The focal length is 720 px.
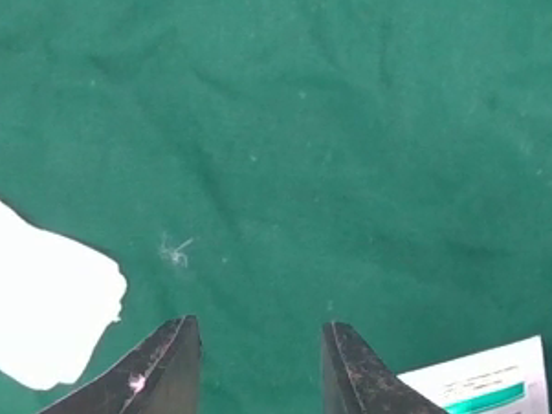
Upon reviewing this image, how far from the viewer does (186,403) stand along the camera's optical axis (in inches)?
5.67

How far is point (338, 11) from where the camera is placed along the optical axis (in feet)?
0.888

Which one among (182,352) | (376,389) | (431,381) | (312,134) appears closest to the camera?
(376,389)

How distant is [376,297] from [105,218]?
11.2 centimetres

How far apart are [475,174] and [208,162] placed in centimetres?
10.9

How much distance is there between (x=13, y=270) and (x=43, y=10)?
9.2cm

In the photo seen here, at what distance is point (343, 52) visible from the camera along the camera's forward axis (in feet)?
0.898

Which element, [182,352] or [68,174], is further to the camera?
[68,174]

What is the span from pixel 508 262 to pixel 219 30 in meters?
0.153

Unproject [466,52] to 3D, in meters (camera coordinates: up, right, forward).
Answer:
(0.060, 0.074, 0.283)

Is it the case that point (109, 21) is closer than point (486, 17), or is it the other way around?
point (109, 21)

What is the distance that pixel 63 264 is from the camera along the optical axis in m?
0.265

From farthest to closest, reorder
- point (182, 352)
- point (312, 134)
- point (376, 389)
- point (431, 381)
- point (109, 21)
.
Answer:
point (431, 381) → point (312, 134) → point (109, 21) → point (182, 352) → point (376, 389)

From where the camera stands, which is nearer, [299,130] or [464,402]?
[299,130]

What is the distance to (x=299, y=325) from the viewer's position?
0.943 feet

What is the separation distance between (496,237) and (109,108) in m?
0.164

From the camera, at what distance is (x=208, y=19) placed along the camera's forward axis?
0.859 feet

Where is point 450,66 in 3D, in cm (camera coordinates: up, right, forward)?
(5.4, 6.8, 28.3)

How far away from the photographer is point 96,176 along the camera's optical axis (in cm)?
26.3

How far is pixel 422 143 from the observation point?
286 millimetres

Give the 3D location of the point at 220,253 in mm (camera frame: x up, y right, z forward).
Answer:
(-18, -21, 277)

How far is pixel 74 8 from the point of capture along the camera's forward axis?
9.94 inches

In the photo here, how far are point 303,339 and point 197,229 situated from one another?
63 millimetres
